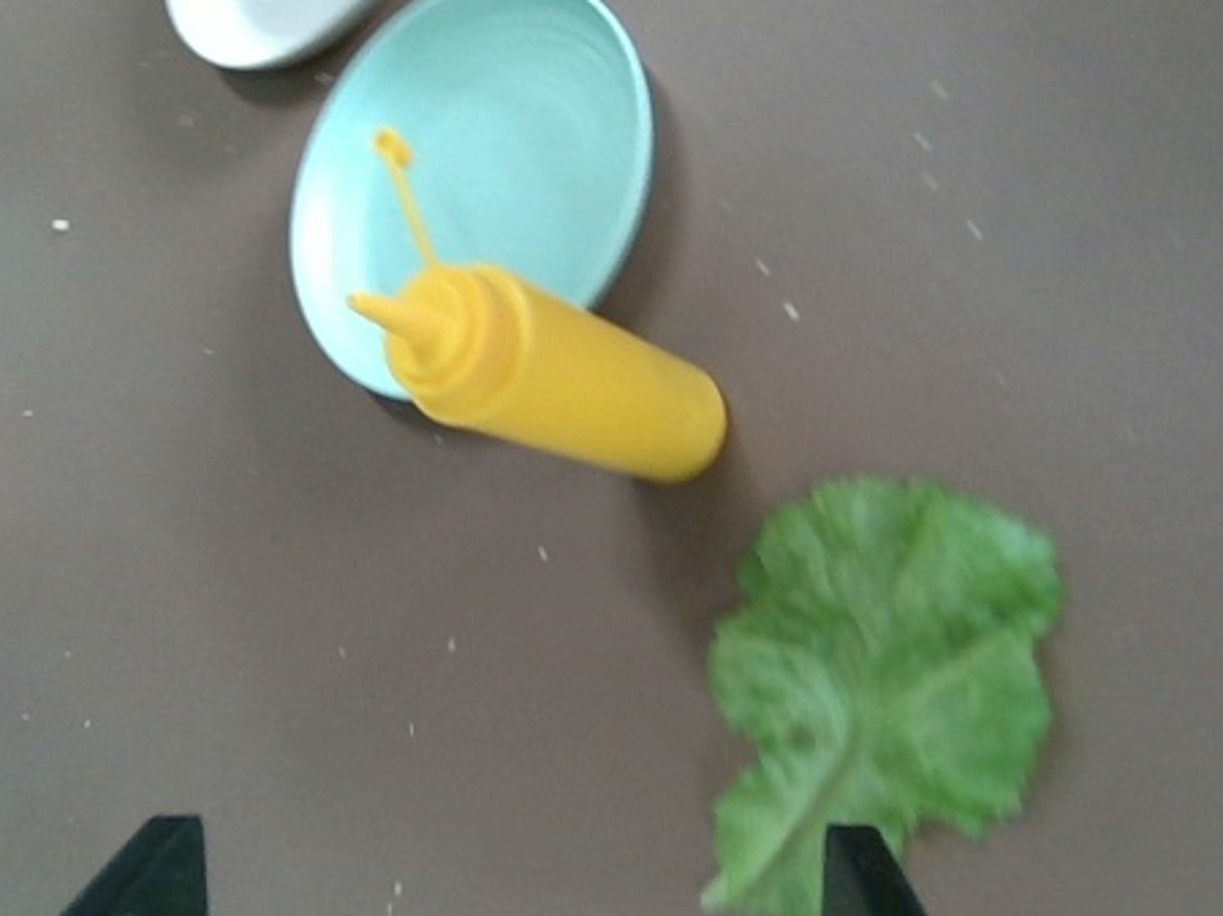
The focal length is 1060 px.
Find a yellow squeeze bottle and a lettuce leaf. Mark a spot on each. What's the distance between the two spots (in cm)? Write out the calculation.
Yellow squeeze bottle: pixel (506, 362), depth: about 29.1 cm
Lettuce leaf: pixel (873, 670), depth: about 35.7 cm
Difference across the image: about 15.4 cm
Depth difference = 35.7 - 29.1 = 6.6 cm
Straight-line distance = sqrt(difference across the image^2 + depth difference^2) = sqrt(15.4^2 + 6.6^2) = 16.8 cm
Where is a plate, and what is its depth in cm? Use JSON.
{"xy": [512, 85], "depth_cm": 48.5}
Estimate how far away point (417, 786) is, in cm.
45.8
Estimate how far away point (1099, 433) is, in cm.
33.9
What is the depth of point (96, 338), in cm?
63.6
